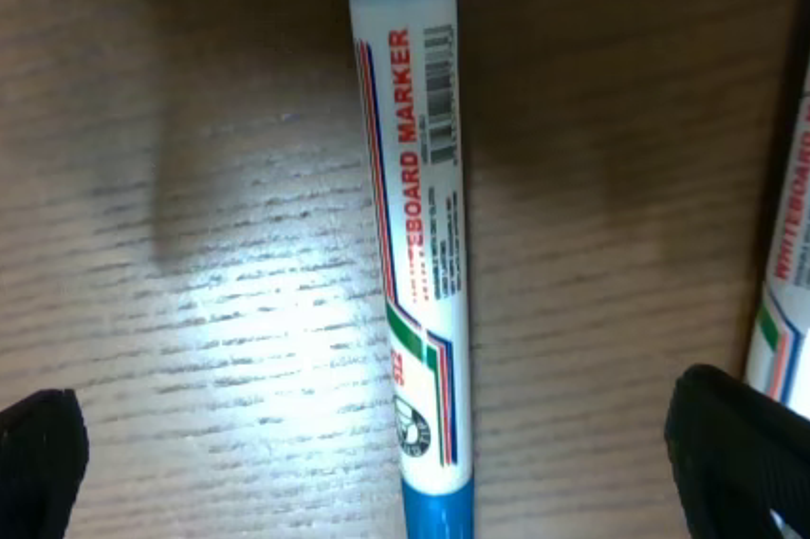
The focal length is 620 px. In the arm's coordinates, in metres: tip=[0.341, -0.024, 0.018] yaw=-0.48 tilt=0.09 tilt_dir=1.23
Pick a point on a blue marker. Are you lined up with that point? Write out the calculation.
Blue marker: pixel (405, 0)
Where the gripper would land: (357, 330)
Gap right in the image ≈ 0.007 m
Gap up in the image ≈ 0.063 m
Image right, in the arm's axes = (cos(yaw), sin(yaw)) = (cos(-0.48), sin(-0.48)) = (0.887, -0.462)
Image up, in the arm's axes = (-sin(yaw), cos(yaw)) = (0.462, 0.887)
Move = gap right * image right + gap up * image up = 0.007 * (0.887, -0.462) + 0.063 * (0.462, 0.887) = (0.035, 0.053) m
Goal = tip + move = (0.341, -0.024) + (0.035, 0.053) = (0.376, 0.029) m
Distance to move = sqrt(0.035^2 + 0.053^2) = 0.064 m
Lined up (within 0.02 m)? 0.064 >= 0.02, so no
